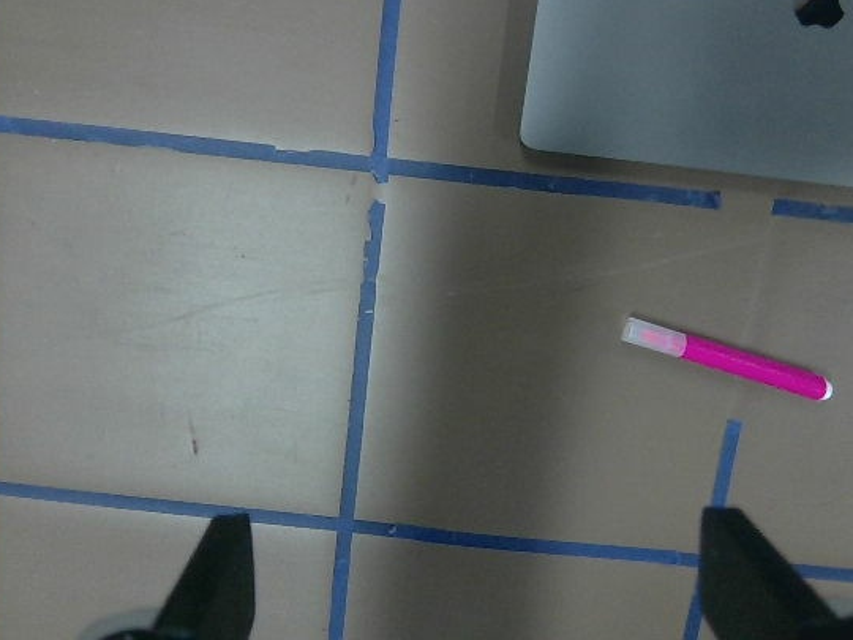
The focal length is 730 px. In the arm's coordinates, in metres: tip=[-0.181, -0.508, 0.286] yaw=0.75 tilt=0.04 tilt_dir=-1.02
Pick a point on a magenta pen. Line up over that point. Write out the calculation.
Magenta pen: at (787, 378)
Where the gripper would land: (442, 282)
Gap right in the picture ≈ 0.214 m
Gap up in the picture ≈ -0.065 m
Picture right, in the arm's axes = (cos(yaw), sin(yaw)) = (cos(0.75), sin(0.75)) = (0.732, 0.682)
Picture up, in the arm's axes = (-sin(yaw), cos(yaw)) = (-0.682, 0.732)
Move = gap right × picture right + gap up × picture up = 0.214 × (0.732, 0.682) + (-0.065) × (-0.682, 0.732) = (0.201, 0.098) m
New position = tip + move = (-0.181, -0.508) + (0.201, 0.098) = (0.020, -0.410) m
Length of the move = √(0.201² + 0.098²) = 0.224 m
Lined up before moving (within 0.02 m)? 0.224 ≥ 0.02, so no
